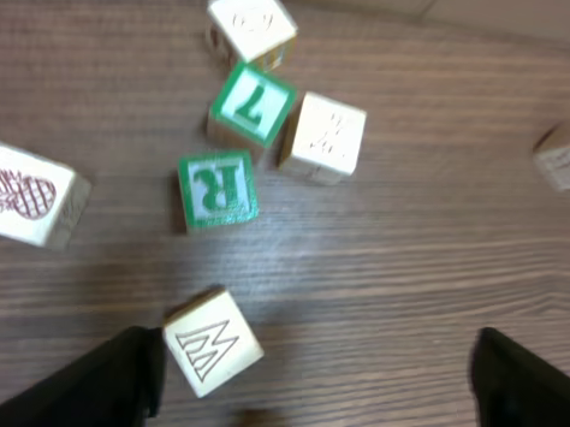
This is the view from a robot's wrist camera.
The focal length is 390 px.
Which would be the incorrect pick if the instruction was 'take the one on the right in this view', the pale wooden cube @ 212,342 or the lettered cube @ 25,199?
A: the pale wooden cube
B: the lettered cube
B
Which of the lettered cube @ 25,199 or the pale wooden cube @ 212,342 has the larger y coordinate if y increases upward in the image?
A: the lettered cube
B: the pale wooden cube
A
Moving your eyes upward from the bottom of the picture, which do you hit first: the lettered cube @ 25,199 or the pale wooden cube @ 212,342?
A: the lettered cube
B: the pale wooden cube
B
